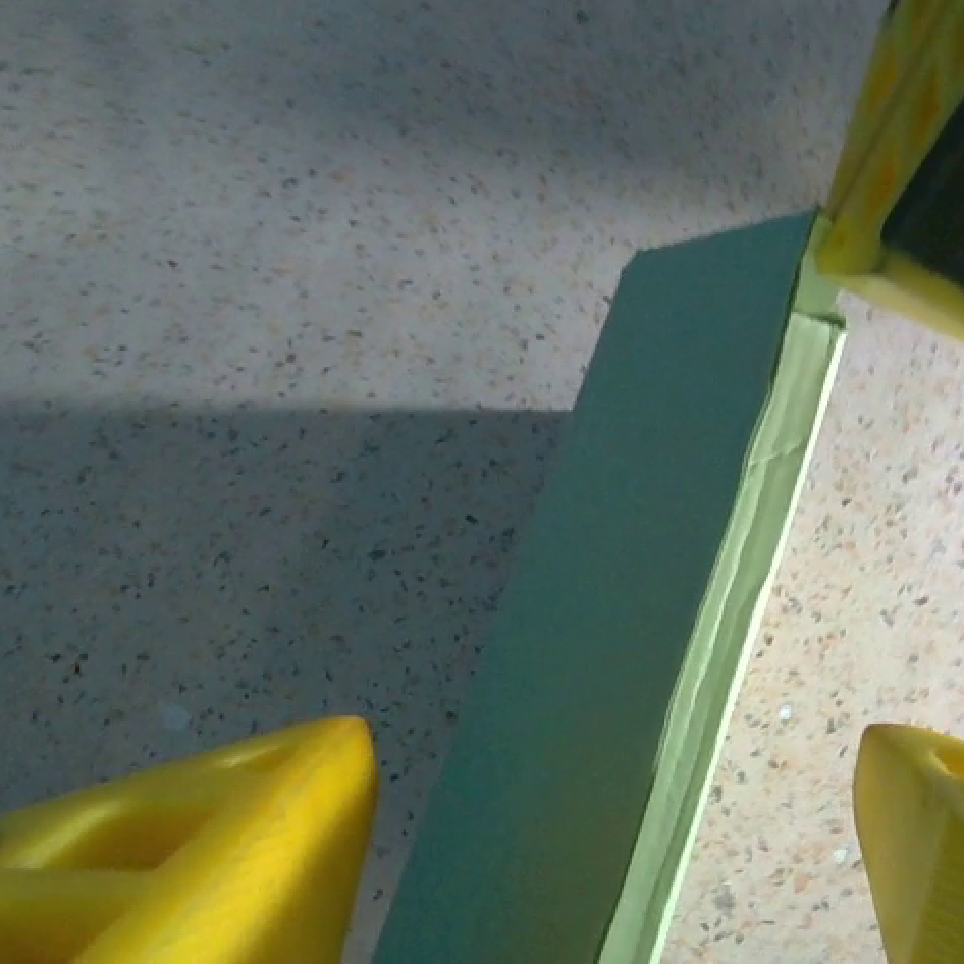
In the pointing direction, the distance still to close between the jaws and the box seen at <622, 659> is 24 millimeters.
